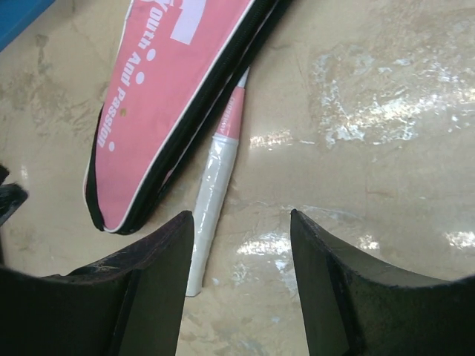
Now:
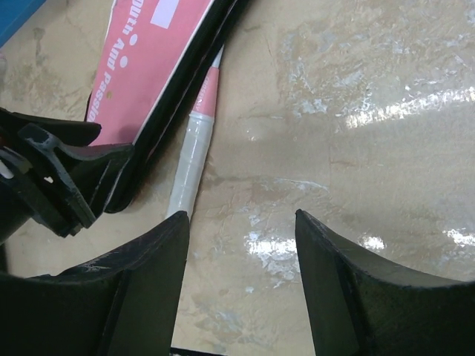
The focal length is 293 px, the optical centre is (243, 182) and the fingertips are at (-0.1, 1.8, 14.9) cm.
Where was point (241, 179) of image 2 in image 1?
[267, 205]
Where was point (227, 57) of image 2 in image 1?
[253, 76]
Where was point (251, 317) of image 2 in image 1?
[277, 348]
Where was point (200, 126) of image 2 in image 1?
[223, 149]
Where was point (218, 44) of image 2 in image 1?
[246, 63]
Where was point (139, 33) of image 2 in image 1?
[157, 48]
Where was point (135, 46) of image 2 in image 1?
[153, 62]
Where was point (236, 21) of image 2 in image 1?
[265, 39]
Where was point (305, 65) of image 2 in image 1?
[340, 89]
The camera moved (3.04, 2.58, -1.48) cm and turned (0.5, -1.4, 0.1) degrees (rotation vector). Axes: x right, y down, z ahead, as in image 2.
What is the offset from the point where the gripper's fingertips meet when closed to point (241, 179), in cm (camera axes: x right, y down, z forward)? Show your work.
Match in image 1: (267, 205)
Lens distortion: small
With the camera's turn undone = (267, 205) rotated by (-0.5, 1.4, -0.1) degrees = (274, 208)
Disparity in x = 274 - 241 = 33 px
Pixels from centre = 274 - 243 = 31 px
Depth = (focal length * move right - pixels from centre * move ahead) / disparity = (293 * 3.04 - 31 * (-1.48)) / 33 = (890.72 - (-45.88)) / 33 = 936.6 / 33 = 28.4 cm
Right of the camera = (x - centre x) * depth / focal length = (241 - 243) * 28.4 / 293 = -0.2 cm
Down from the camera = (y - centre y) * depth / focal length = (179 - 182) * 28.4 / 293 = -0.3 cm
Offset = (right, down, depth) - fingertips = (-0.2, -0.3, 28.4) - (-0.1, 1.8, 14.9) = (-0.1, -2.1, 13.5) cm
Between the fingers? no
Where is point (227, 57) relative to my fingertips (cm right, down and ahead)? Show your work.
Match in image 1: (253, 76)
Lens distortion: small
With the camera's turn undone = (253, 76) rotated by (-0.5, 1.4, -0.1) degrees = (260, 79)
Disparity in x = 260 - 227 = 33 px
Pixels from centre = 260 - 243 = 17 px
Depth = (focal length * move right - pixels from centre * move ahead) / disparity = (293 * 3.04 - 17 * (-1.48)) / 33 = (890.72 - (-25.16)) / 33 = 915.88 / 33 = 27.8 cm
Right of the camera = (x - centre x) * depth / focal length = (227 - 243) * 27.8 / 293 = -1.5 cm
Down from the camera = (y - centre y) * depth / focal length = (57 - 182) * 27.8 / 293 = -11.9 cm
Offset = (right, down, depth) - fingertips = (-1.5, -11.9, 27.8) - (-0.1, 1.8, 14.9) = (-1.4, -13.7, 12.9) cm
Between the fingers? no
